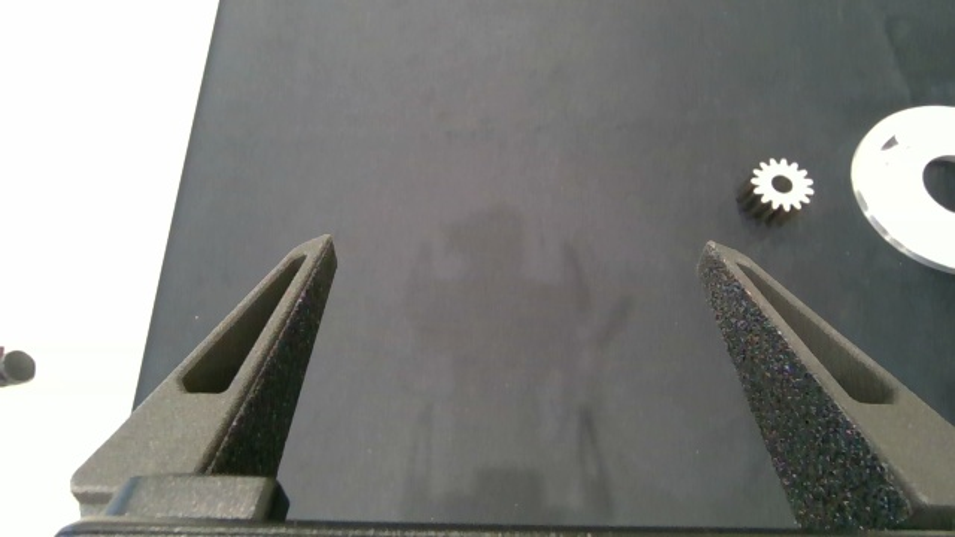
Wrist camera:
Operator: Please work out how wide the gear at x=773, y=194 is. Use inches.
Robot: 1.5 inches
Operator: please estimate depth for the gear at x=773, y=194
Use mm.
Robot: 338 millimetres
